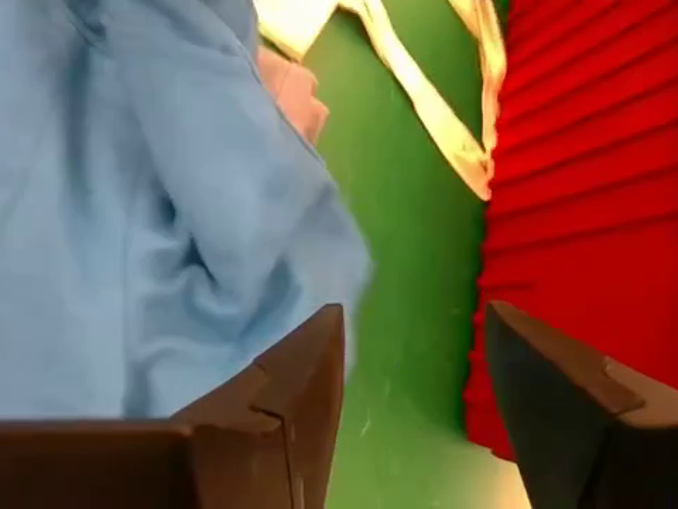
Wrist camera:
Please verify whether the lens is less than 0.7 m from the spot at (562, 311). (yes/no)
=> Yes
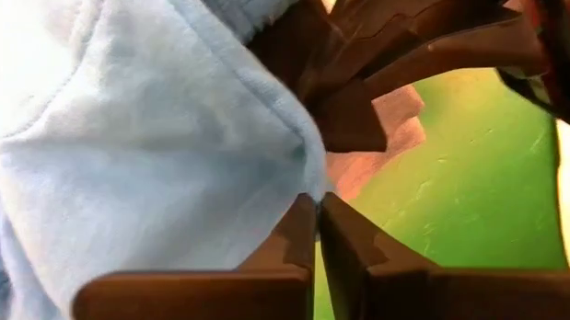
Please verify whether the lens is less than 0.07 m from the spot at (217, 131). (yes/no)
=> No
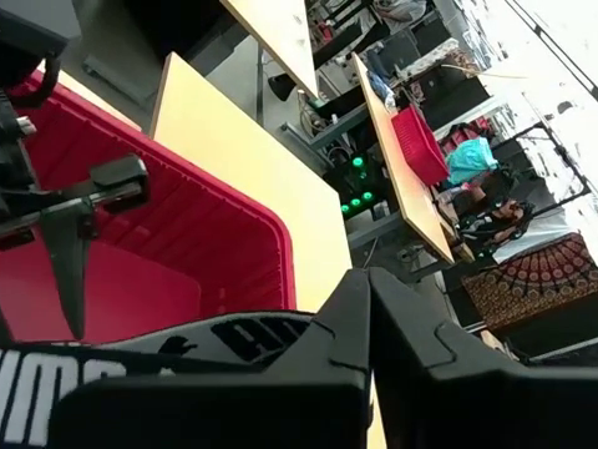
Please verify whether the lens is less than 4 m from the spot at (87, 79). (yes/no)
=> Yes
